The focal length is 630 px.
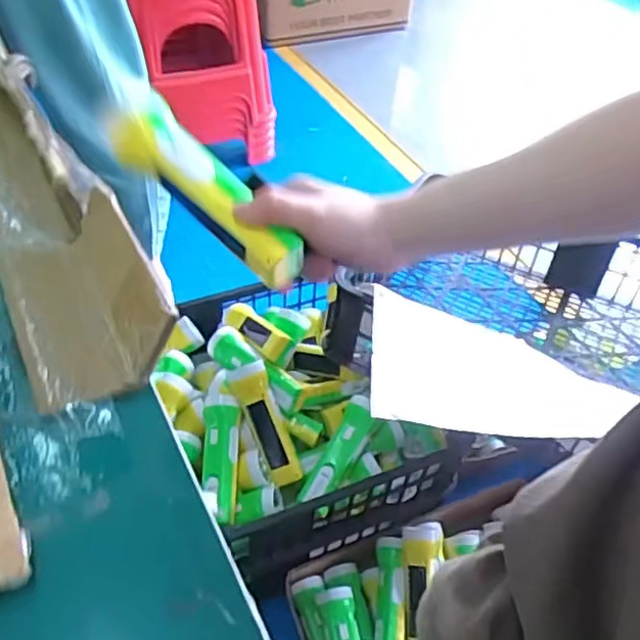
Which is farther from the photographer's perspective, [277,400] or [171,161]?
[277,400]

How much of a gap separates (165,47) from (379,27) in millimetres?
985

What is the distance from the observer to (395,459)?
0.913 m

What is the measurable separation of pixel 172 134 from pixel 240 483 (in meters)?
0.517

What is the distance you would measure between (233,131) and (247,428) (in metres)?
0.958

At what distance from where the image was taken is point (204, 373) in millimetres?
999

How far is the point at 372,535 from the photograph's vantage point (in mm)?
927

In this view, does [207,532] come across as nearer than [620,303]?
Yes

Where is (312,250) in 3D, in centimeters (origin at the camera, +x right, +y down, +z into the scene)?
(-0.5, -4.8, 43.6)

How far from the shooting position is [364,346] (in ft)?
2.849

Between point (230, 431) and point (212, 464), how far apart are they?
0.048 m

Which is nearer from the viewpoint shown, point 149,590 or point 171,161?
point 149,590

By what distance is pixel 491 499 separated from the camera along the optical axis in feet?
3.228

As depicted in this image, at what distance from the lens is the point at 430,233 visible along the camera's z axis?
417 mm

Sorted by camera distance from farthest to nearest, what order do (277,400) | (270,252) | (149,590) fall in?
(277,400) > (270,252) > (149,590)

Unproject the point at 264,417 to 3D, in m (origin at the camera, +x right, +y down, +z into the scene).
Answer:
(-0.074, 0.130, 0.838)

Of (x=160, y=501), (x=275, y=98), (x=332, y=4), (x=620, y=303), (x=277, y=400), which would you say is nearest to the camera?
(x=160, y=501)

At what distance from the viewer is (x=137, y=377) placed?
0.996ft

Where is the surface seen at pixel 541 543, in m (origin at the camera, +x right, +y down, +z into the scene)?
(0.100, 0.101, 0.285)

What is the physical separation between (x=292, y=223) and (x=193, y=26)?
118.3cm

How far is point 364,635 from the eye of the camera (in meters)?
0.871

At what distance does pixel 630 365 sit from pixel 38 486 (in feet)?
2.921

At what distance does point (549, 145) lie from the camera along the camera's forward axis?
387 millimetres
